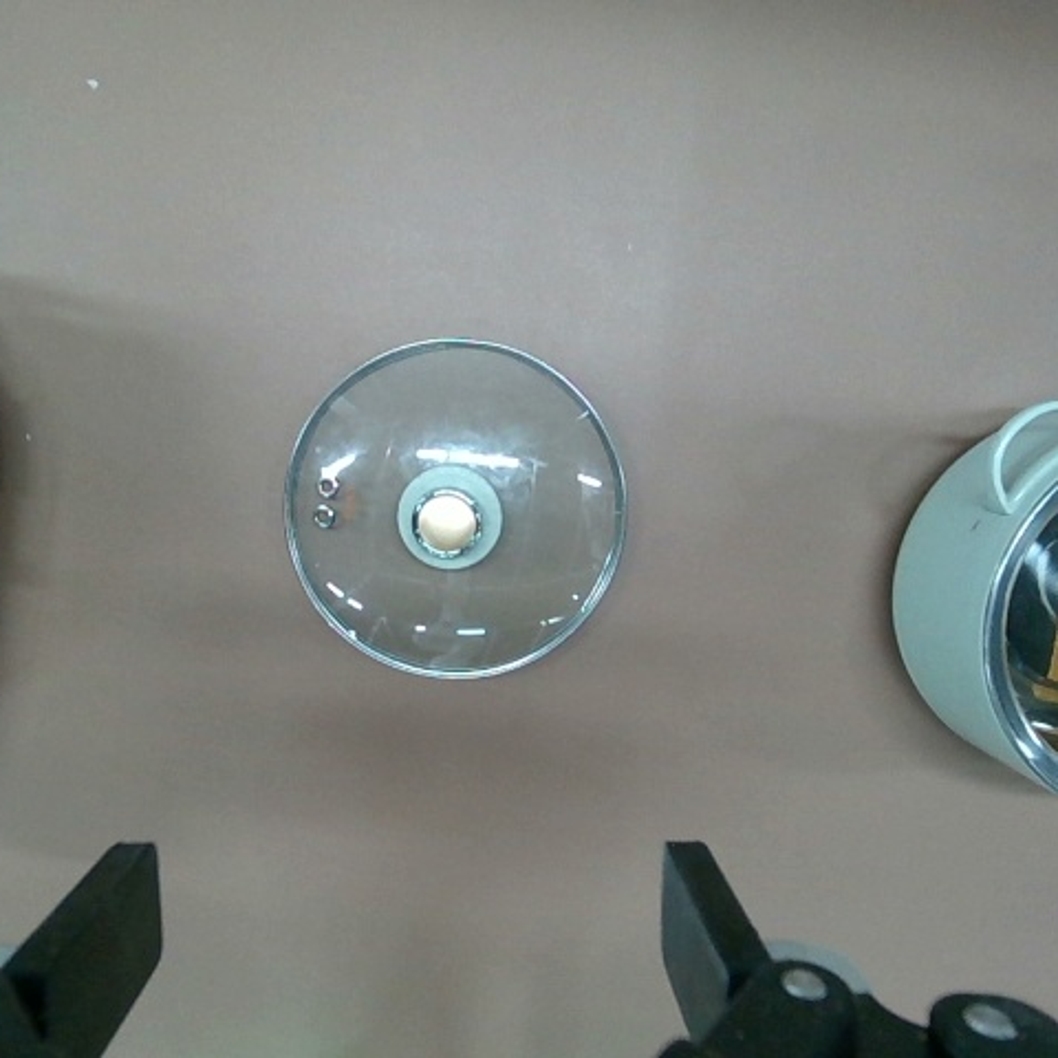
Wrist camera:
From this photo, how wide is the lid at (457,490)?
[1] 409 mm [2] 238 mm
2
